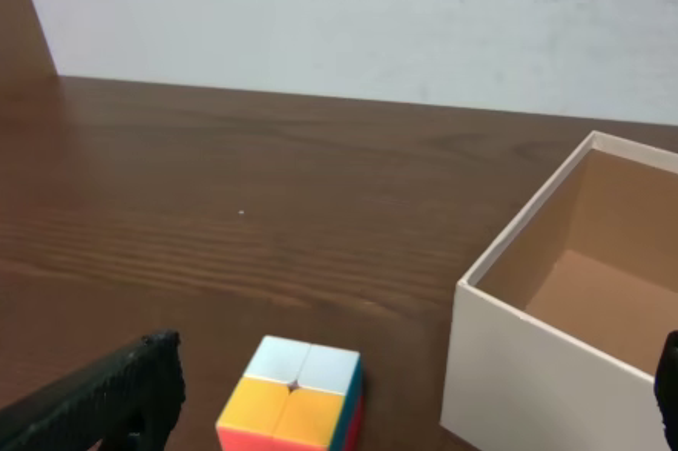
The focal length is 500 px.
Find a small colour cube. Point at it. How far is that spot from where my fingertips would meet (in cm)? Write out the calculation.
Where the fingertips would meet: pixel (409, 357), depth ≈ 9.5 cm
Small colour cube: pixel (292, 413), depth ≈ 20.9 cm
Forward = object depth − fingertip depth = 20.9 − 9.5 = 11.4 cm
Right of the fingertips ≈ -5.0 cm
Down from the fingertips ≈ 6.4 cm
Distance = √(forward² + right² + down²) = √(11.4² + (-5.0)² + 6.4²) = 14.0 cm
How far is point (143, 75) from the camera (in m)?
0.65
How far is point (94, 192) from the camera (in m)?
0.43
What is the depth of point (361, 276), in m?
0.35
